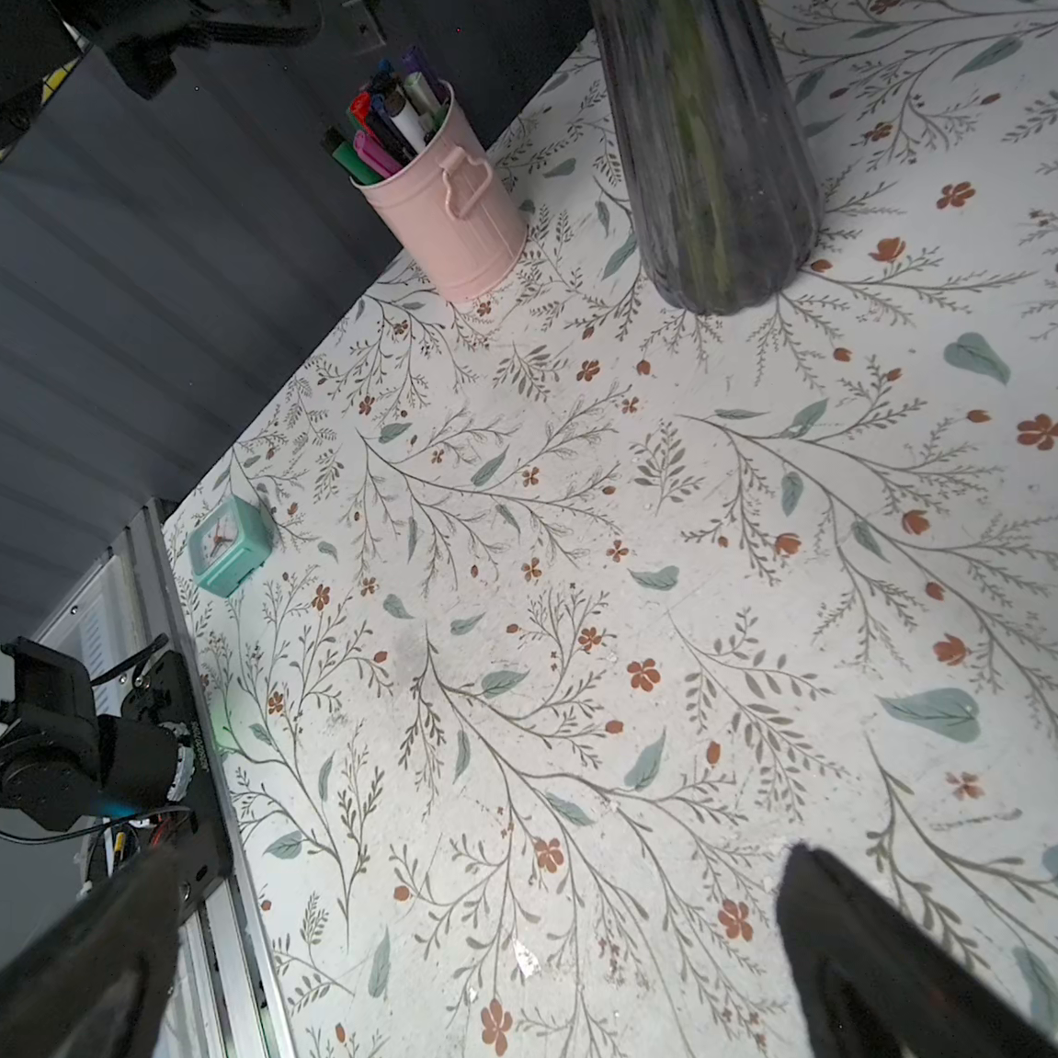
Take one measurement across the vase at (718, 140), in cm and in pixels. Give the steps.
Actual size ≈ 8.6 cm
Edges: (622, 159), (798, 125)
Size in pixels = sqrt((798 - 622)^2 + (159 - 125)^2) = 179 px
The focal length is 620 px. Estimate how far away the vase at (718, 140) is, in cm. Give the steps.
Distance = focal length * actual size / size in pixels = 620 * 8.6 / 179 = 29.8 cm
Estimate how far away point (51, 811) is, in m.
0.38
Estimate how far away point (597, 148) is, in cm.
51.0
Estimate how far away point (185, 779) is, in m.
0.45
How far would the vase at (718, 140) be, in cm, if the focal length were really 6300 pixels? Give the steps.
Distance = focal length * actual size / size in pixels = 6300 * 8.6 / 179 = 302.7 cm
